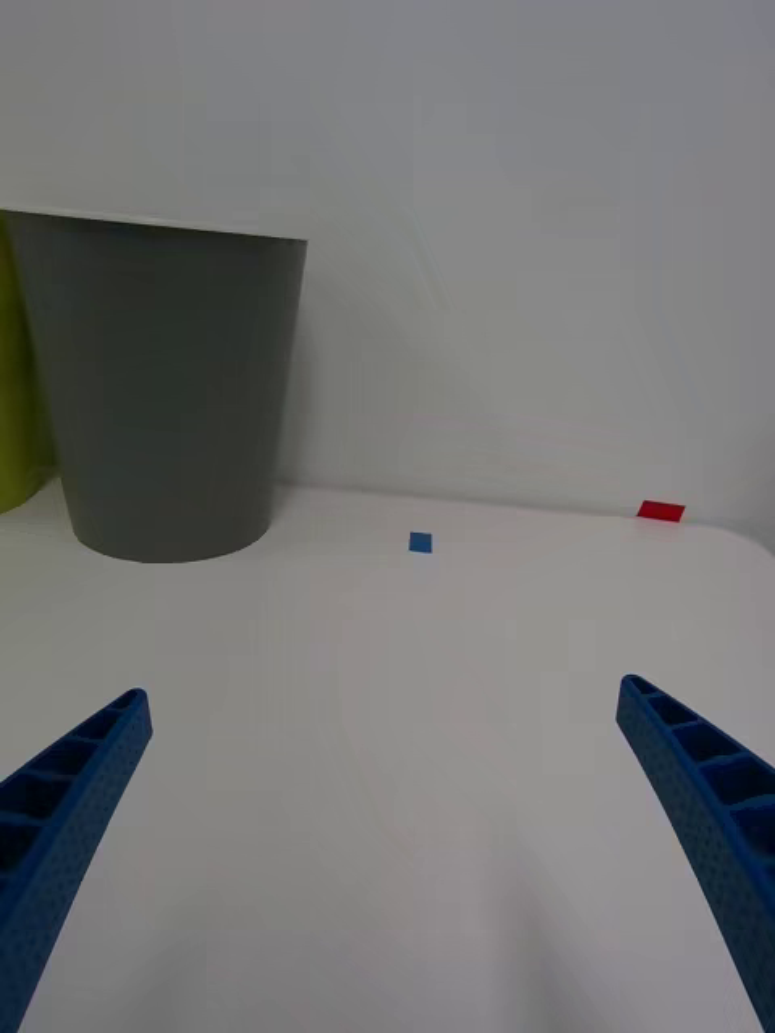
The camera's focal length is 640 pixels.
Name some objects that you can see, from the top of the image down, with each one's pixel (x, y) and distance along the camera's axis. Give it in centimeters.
gray plastic bin: [163, 354]; 39.2 cm
red tape piece: [657, 510]; 64.3 cm
blue square sticker: [422, 543]; 53.9 cm

